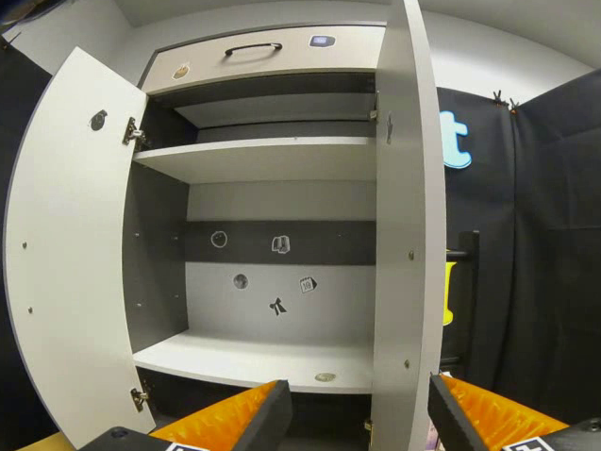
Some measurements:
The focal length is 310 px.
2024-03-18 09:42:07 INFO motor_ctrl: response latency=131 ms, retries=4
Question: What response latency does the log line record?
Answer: 131 ms

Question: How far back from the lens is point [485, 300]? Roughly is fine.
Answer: 0.94 metres

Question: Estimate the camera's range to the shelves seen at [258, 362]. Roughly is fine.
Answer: 0.54 metres

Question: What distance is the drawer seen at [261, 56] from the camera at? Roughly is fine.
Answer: 0.50 metres

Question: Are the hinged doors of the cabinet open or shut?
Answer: The cabinet doors are open.

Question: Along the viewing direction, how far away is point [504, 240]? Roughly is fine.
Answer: 0.96 metres

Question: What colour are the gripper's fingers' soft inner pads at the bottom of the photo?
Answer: Orange

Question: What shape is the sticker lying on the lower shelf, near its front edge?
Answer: Oval

